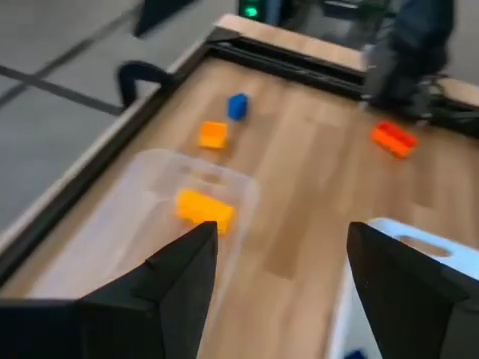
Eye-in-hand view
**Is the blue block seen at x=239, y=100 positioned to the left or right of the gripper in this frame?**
Left.

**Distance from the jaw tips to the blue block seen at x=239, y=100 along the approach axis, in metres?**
Approximately 0.428 metres.

